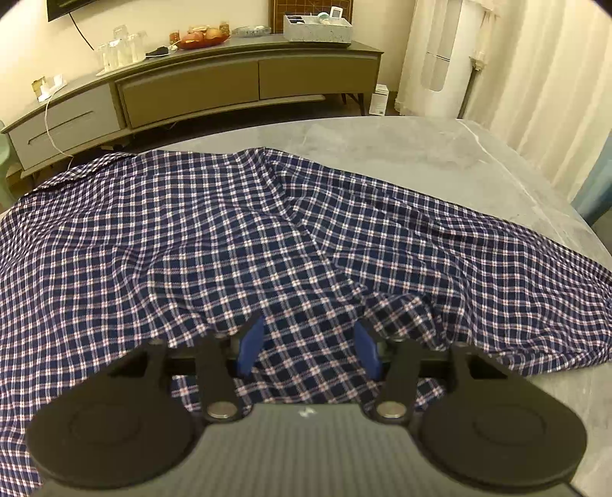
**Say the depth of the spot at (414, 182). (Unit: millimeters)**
258 millimeters.

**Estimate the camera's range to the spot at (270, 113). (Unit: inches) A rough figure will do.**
50 inches.

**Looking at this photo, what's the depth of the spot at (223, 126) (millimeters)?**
1196 millimeters.

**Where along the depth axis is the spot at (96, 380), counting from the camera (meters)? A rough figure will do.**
0.06 meters.

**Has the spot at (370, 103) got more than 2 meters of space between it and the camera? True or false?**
False.

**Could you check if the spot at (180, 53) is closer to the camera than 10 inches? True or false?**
False.

